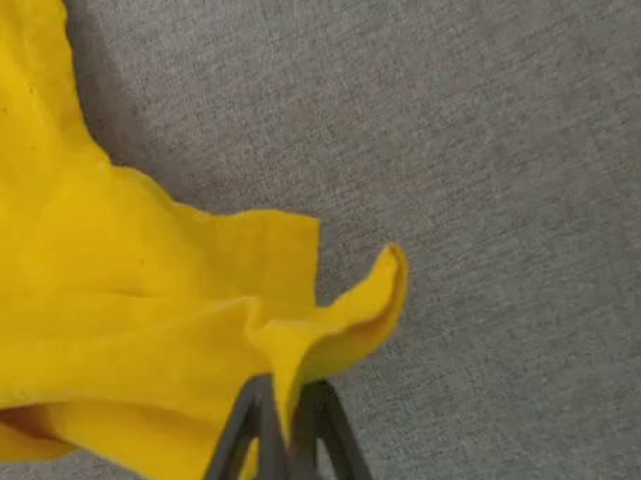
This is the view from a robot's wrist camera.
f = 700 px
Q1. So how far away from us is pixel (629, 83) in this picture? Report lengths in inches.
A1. Maybe 6.3 in.

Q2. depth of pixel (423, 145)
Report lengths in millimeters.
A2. Looks like 175 mm.

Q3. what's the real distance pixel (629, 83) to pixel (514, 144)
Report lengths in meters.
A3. Close to 0.027 m.

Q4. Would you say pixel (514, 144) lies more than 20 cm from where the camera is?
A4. no

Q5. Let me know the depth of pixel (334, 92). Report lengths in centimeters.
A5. Approximately 18.7 cm.

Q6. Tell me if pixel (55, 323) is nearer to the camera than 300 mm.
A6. yes

